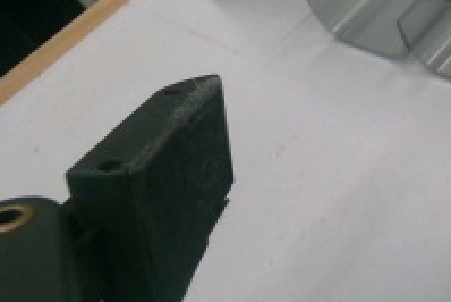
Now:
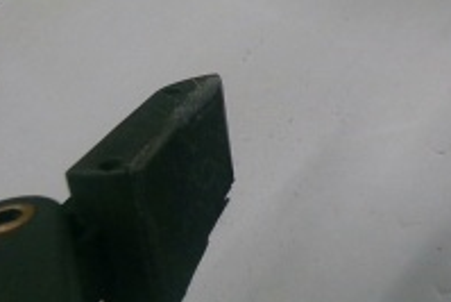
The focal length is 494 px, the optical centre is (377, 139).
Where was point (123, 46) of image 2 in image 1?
hidden
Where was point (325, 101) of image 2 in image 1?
[354, 202]
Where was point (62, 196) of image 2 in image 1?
hidden
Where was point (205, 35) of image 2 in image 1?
[240, 126]
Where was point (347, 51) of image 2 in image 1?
[375, 152]
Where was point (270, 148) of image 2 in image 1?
[302, 247]
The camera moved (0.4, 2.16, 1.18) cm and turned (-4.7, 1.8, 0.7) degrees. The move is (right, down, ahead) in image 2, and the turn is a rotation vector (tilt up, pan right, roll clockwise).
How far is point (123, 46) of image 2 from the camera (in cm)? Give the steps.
Same point in image 1: hidden, so can't triangulate
Depth by eye: about 23.3 cm
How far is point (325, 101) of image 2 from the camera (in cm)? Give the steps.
Same point in image 1: (354, 202)
Lens distortion: small
Without the rotation = (354, 202) rotated by (4.7, -1.8, -0.7) degrees = (339, 162)
Parallax in y = 162 - 101 = 61 px
Pixels from centre = 162 - 139 = 23 px
Depth = (focal length * move down - pixels from centre * move ahead) / parallax = (494 * 2.16 - 23 * 1.18) / 61 = (1067.04 - 27.14) / 61 = 1039.9 / 61 = 17.0 cm
